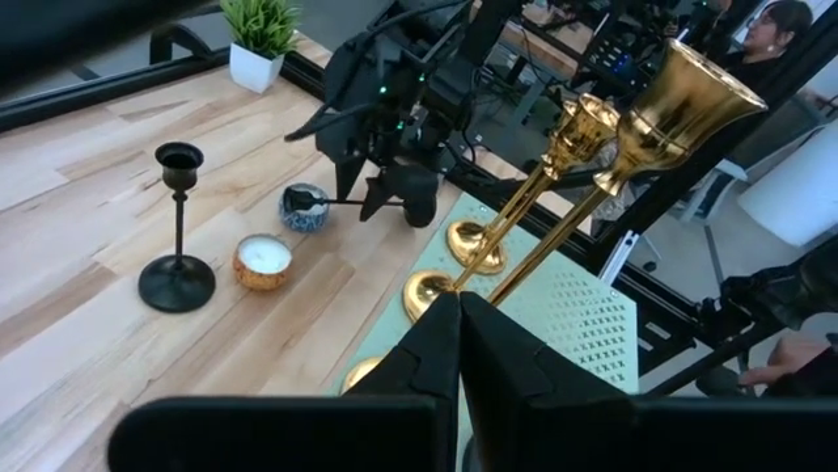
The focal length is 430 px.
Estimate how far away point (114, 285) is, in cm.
41.6
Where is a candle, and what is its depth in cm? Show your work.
Pixel: (263, 257)
Opposite edges: (235, 262), (290, 262)
Span in pixels = 290 - 235 = 55 px
Physical span ~ 5.8 cm
Distance = focal length * physical span / span in pixels = 430 * 5.8 / 55 = 45.3 cm
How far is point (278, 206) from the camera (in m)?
0.58
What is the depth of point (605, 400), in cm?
3.8
